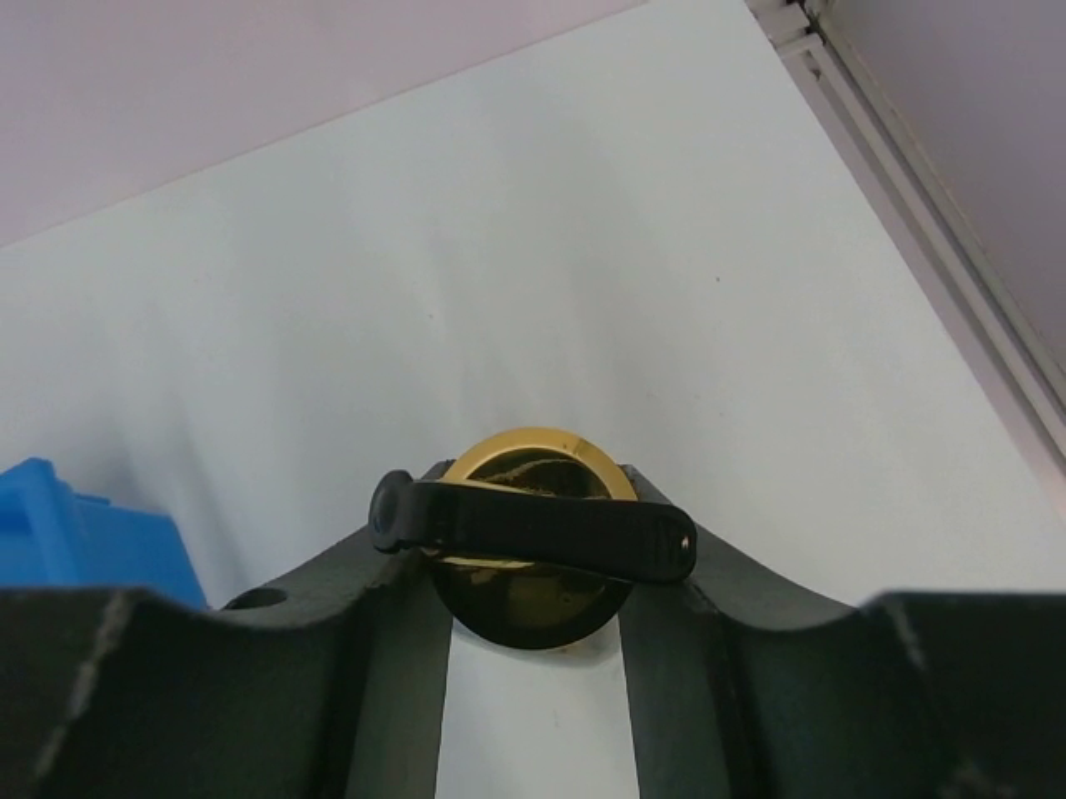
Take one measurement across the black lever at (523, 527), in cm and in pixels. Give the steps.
Actual span ~ 4.5 cm
Opposite edges: (370, 509), (694, 548)
Span in pixels = sqrt((694 - 370)**2 + (548 - 509)**2) = 326 px
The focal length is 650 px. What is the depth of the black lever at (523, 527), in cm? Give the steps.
Depth = focal length * actual span / span in pixels = 650 * 4.5 / 326 = 9.0 cm
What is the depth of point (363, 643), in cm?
6.9
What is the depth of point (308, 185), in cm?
43.3
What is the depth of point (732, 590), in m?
0.078
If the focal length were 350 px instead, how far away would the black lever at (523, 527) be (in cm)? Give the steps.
Depth = focal length * actual span / span in pixels = 350 * 4.5 / 326 = 4.8 cm
